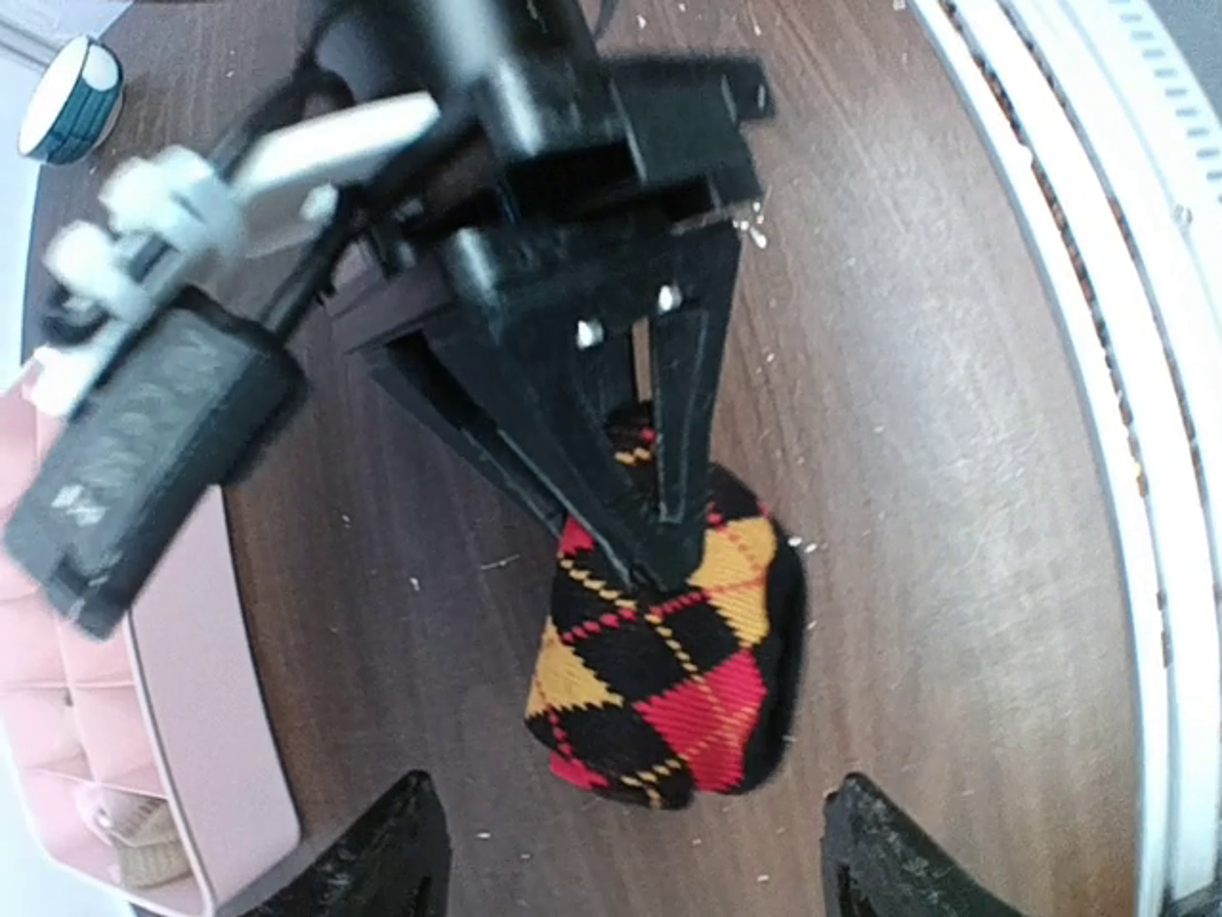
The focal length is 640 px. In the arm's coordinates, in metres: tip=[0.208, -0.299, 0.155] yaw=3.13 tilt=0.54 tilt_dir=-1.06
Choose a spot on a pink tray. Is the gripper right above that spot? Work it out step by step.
Pink tray: pixel (155, 711)
Going straight down, the gripper lands at: (685, 733)
Error right in the image ≈ -0.237 m
Error up in the image ≈ -0.047 m (measured in the arm's xy plane; from this camera angle, the point appears above the landing spot)
Image right, in the arm's axes = (cos(yaw), sin(yaw)) = (cos(3.13), sin(3.13)) = (-1.000, 0.012)
Image up, in the arm's axes = (-sin(yaw), cos(yaw)) = (-0.012, -1.000)
Move = error right * image right + error up * image up = -0.237 * (-1.000, 0.012) + (-0.047) * (-0.012, -1.000) = (0.238, 0.044) m
New position = tip + move = (0.208, -0.299) + (0.238, 0.044) = (0.446, -0.255) m
Distance to move = sqrt(0.238^2 + 0.044^2) = 0.242 m
Lined up (within 0.02 m)? 0.242 >= 0.02, so no
